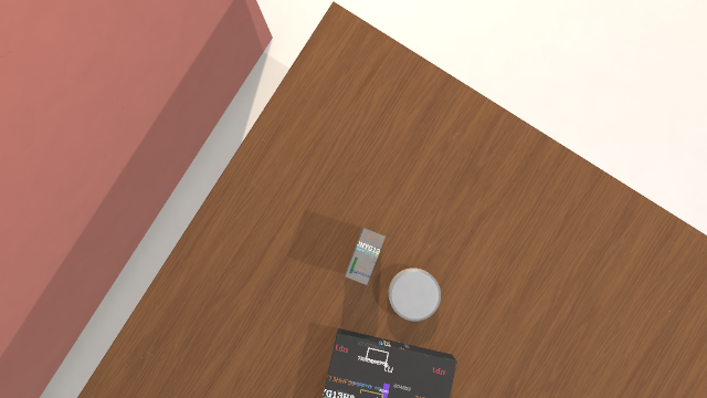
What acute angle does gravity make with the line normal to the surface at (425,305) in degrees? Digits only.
0
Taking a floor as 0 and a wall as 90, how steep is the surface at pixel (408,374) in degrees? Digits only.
0
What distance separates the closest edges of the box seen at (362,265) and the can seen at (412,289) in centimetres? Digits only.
4.1
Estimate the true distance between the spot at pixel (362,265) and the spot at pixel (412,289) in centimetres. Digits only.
11.9
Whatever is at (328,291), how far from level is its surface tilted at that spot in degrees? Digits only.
0
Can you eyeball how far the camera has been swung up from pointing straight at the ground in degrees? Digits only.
2
